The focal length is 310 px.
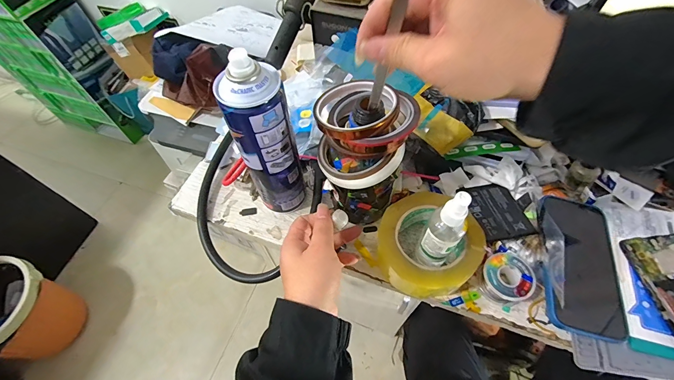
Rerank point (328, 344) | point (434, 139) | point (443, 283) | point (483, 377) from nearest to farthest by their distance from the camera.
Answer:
point (328, 344) → point (443, 283) → point (434, 139) → point (483, 377)

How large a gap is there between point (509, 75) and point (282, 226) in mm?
329

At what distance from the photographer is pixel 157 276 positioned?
3.793 ft

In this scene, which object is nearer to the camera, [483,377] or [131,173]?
[483,377]

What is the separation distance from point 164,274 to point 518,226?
1.206 meters

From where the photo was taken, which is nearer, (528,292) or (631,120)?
(631,120)

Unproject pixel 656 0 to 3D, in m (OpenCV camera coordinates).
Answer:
(0.458, -0.270, 0.449)

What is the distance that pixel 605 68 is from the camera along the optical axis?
0.159m

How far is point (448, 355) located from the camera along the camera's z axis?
572 millimetres

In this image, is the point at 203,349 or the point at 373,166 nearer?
the point at 373,166

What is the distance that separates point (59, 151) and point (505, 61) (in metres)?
2.009

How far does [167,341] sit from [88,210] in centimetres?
70.1

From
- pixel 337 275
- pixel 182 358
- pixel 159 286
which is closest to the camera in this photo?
pixel 337 275

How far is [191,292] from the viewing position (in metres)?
1.179

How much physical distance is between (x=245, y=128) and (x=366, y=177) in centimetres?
12.8

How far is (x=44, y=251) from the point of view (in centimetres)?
114.5

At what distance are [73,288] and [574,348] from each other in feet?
4.740

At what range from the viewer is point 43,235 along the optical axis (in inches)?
45.29

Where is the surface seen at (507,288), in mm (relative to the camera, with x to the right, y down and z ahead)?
(189, 109, 349)

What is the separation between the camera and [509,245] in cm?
38.5

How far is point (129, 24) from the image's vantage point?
1012mm

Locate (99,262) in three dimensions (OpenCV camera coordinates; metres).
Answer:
(-0.932, 0.285, 1.229)

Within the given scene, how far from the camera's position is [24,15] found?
3.478ft
